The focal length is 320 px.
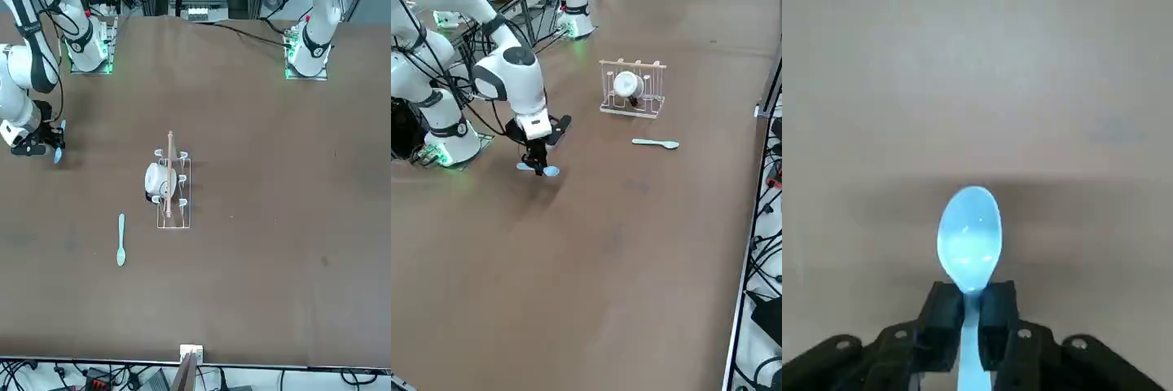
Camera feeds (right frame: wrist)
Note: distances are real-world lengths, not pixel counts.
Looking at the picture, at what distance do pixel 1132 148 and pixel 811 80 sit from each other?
21.5 cm

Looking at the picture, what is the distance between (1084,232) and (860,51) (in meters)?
0.19

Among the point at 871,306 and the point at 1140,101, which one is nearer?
the point at 1140,101

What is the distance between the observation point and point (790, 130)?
0.22 meters

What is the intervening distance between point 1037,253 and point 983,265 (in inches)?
3.74

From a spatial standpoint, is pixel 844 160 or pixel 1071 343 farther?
pixel 844 160

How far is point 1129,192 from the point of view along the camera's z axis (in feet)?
0.69

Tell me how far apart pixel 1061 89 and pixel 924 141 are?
95 millimetres

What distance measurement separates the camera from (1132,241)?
218 mm

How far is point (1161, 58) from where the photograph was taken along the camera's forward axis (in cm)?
19.1

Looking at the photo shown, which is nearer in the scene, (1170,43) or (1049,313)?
(1170,43)

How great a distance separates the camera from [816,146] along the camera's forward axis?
219mm

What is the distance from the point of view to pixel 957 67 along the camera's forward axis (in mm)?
201

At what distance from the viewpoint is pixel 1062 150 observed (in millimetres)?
207

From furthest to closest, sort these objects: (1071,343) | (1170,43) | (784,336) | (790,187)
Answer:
(784,336)
(790,187)
(1170,43)
(1071,343)

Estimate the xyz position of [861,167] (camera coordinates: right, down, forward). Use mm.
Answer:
(-79, -19, 219)

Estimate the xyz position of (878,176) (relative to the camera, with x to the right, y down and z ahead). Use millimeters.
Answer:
(-68, -13, 220)

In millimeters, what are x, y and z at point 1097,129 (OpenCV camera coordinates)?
(78, -44, 203)

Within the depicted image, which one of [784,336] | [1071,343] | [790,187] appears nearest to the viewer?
[1071,343]

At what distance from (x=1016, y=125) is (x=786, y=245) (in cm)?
18.7

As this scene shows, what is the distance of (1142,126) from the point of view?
20.1 cm

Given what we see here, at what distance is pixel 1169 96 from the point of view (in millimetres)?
196

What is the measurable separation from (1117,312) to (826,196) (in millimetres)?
228
